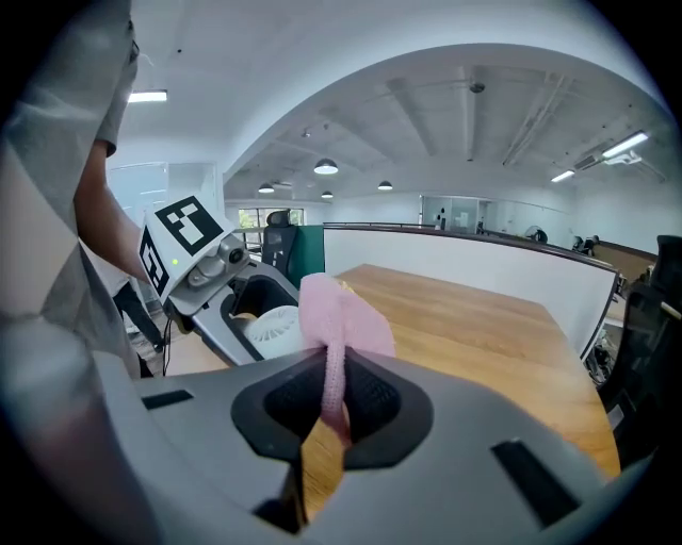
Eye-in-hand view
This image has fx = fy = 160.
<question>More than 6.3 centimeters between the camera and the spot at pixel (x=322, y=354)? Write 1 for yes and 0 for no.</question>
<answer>1</answer>
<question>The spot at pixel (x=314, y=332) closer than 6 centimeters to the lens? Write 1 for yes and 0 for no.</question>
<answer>0</answer>
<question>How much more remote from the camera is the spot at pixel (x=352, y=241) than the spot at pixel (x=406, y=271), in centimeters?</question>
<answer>18.3 centimeters.</answer>
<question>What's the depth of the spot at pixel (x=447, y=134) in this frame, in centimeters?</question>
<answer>300.4 centimeters.</answer>
